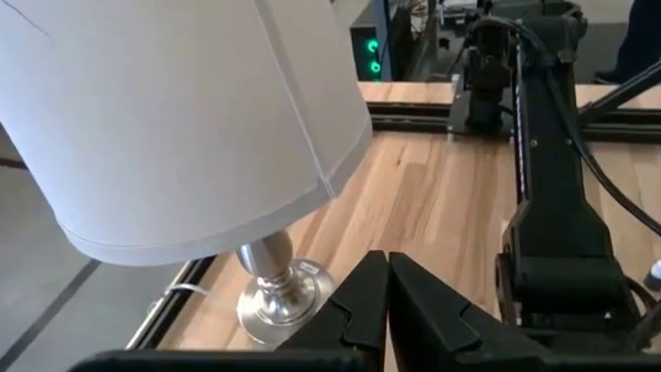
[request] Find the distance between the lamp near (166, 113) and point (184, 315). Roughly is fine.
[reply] Around 17 in, point to point.
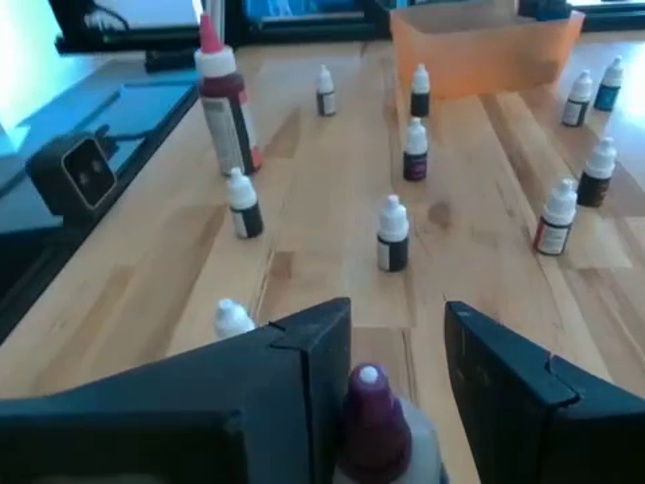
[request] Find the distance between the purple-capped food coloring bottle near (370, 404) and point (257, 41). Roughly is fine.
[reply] Around 27 in, point to point.
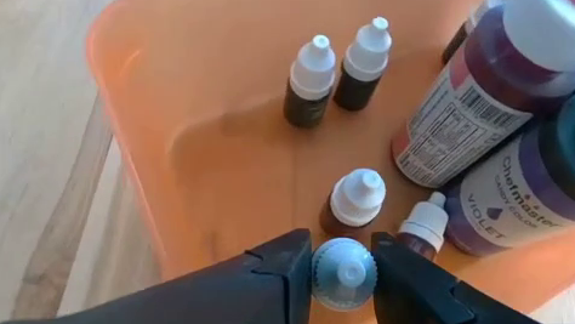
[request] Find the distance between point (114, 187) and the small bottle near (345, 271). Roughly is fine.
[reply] Around 4 in, point to point.
